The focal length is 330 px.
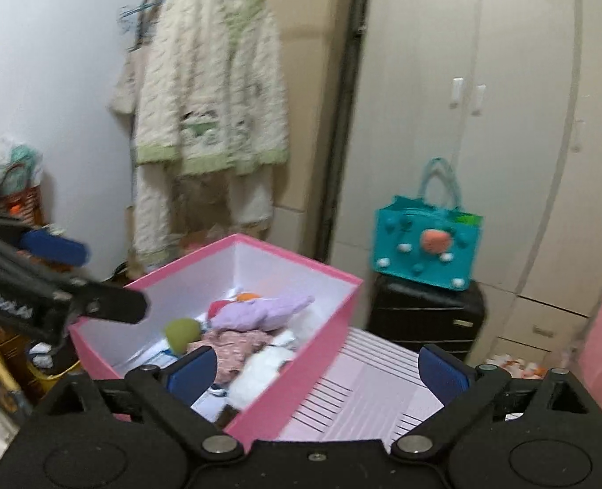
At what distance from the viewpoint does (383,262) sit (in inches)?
36.01

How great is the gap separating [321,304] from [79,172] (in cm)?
125.8

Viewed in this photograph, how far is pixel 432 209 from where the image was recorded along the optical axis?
3.009 feet

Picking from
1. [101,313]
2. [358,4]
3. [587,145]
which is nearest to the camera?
[101,313]

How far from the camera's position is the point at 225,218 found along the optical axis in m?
1.403

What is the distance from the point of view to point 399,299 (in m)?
0.882

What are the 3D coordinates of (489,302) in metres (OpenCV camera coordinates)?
(0.646, 0.190, 0.991)

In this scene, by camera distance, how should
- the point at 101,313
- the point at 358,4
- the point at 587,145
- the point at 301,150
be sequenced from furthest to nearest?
the point at 301,150, the point at 358,4, the point at 587,145, the point at 101,313

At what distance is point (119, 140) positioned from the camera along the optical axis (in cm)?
125.7

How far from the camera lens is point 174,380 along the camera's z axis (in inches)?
3.95

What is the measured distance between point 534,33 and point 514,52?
0.350 ft

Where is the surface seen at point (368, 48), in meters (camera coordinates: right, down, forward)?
(0.199, -0.619, 0.885)

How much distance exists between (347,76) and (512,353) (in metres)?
1.164

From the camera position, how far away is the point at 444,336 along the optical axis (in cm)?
86.1

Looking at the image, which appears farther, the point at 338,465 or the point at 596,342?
the point at 596,342

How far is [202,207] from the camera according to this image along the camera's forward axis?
1426 mm

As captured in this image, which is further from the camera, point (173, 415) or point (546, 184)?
point (546, 184)

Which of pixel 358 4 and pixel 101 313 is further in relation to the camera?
pixel 358 4

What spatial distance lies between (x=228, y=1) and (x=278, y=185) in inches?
28.89

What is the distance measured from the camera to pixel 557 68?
0.661m

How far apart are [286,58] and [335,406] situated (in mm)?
1157

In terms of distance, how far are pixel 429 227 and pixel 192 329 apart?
66.7 centimetres

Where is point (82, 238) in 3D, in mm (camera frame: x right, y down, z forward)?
(-974, -47, 1238)
